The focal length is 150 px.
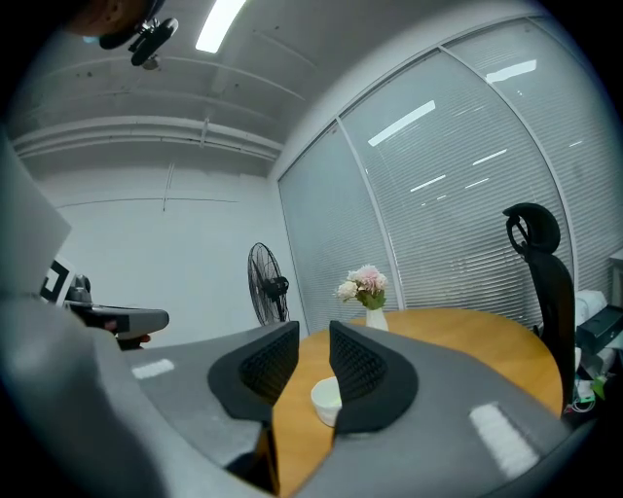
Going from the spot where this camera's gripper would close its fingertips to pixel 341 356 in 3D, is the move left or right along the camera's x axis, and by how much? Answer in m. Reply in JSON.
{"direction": "right", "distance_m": 0.028}

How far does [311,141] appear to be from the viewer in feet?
4.470

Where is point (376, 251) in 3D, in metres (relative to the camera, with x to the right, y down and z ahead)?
(0.462, 0.026, 1.001)

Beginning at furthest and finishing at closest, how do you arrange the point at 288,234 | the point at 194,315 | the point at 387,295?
the point at 288,234
the point at 194,315
the point at 387,295

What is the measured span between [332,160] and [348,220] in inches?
23.15

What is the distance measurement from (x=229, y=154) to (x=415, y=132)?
2388mm

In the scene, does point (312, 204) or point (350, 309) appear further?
point (312, 204)

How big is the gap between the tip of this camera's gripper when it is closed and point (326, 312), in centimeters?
142.9

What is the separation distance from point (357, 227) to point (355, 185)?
334 millimetres

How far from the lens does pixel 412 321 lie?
0.636 m

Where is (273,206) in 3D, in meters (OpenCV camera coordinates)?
(-0.550, -0.588, 2.023)

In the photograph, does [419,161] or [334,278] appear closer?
[419,161]

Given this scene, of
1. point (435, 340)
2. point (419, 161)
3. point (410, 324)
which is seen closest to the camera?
point (435, 340)

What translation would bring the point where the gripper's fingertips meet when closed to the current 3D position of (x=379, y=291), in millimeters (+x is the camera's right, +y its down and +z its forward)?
(207, 76, 299)

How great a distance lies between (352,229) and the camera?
113.6 cm

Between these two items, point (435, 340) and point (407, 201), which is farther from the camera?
point (407, 201)

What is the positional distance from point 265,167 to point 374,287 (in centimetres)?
248.9

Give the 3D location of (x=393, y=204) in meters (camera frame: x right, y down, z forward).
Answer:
(0.545, -0.286, 0.882)

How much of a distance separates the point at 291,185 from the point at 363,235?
112.6 centimetres

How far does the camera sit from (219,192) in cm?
164.9

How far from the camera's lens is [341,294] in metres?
0.422

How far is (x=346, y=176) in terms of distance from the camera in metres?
1.140

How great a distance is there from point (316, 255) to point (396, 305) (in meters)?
0.842

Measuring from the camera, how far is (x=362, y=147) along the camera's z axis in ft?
3.268

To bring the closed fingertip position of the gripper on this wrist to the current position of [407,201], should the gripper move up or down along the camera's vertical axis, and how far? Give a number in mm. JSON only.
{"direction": "up", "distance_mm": 345}

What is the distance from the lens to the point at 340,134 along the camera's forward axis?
1.137 meters

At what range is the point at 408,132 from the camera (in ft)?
2.387
